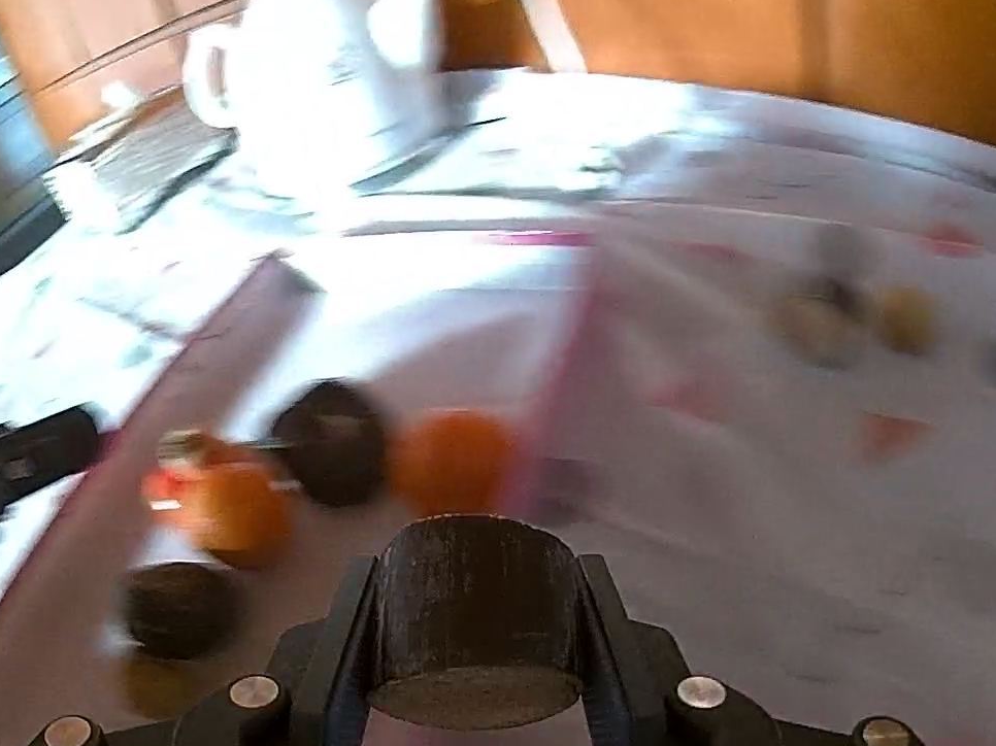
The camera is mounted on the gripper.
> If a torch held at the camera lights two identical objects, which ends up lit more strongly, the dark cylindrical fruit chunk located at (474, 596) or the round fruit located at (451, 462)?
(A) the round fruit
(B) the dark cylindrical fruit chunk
(B) the dark cylindrical fruit chunk
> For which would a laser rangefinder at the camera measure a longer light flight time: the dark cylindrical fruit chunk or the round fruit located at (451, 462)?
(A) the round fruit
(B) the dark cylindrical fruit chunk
(A) the round fruit
